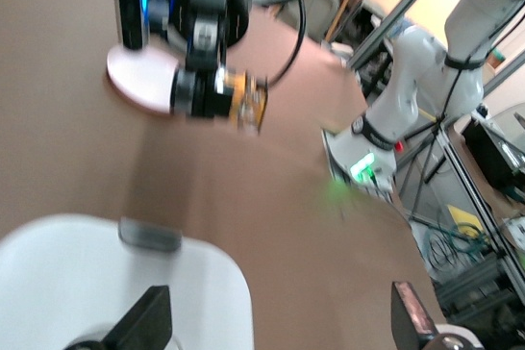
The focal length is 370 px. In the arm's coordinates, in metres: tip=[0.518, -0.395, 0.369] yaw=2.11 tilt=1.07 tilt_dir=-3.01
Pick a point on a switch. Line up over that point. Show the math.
Switch: at (248, 100)
Where the gripper would land: below the image
Offset right in the image ≈ -0.007 m
Offset up in the image ≈ 0.224 m
Image right, in the arm's axes = (cos(yaw), sin(yaw)) = (cos(2.11), sin(2.11)) = (-0.513, 0.858)
Image up, in the arm's axes = (-sin(yaw), cos(yaw)) = (-0.858, -0.513)
Move = offset right × image right + offset up × image up = -0.007 × (-0.513, 0.858) + 0.224 × (-0.858, -0.513) = (-0.189, -0.121) m
Target = tip + move = (0.518, -0.395) + (-0.189, -0.121) = (0.329, -0.516) m
Distance to move = √((-0.189)² + (-0.121)²) = 0.224 m
Lined up before the move (within 0.02 m)? 0.224 ≥ 0.02, so no
